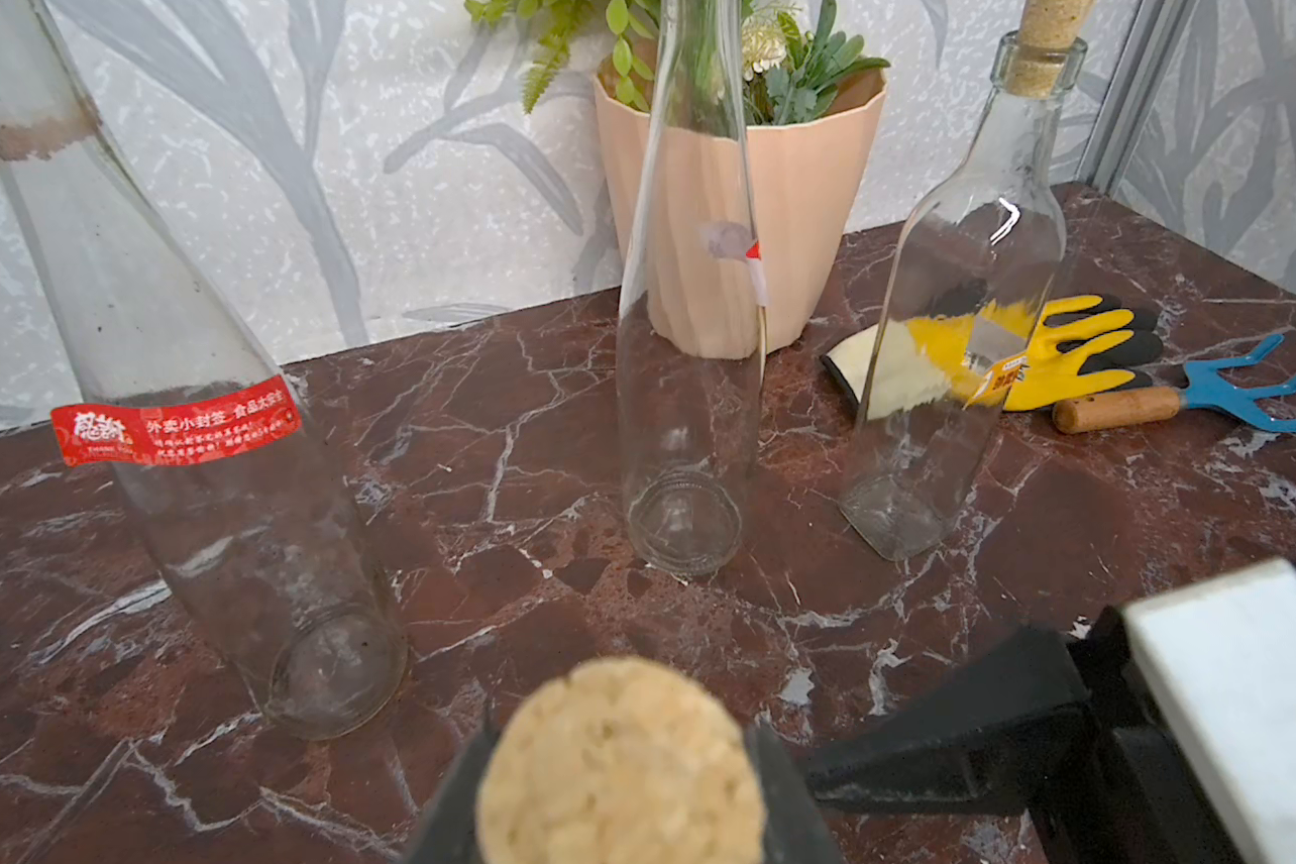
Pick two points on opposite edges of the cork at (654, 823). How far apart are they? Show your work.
Actual span: about 2.7 cm
Edges: (476, 823), (762, 823)
Span in pixels = 762 - 476 = 286 px
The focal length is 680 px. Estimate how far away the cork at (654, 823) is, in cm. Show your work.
Depth = focal length * actual span / span in pixels = 680 * 2.7 / 286 = 6.4 cm
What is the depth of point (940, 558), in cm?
39.8
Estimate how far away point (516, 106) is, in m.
0.53
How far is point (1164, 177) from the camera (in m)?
0.73
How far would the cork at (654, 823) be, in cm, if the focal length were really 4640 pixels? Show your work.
Depth = focal length * actual span / span in pixels = 4640 * 2.7 / 286 = 43.8 cm
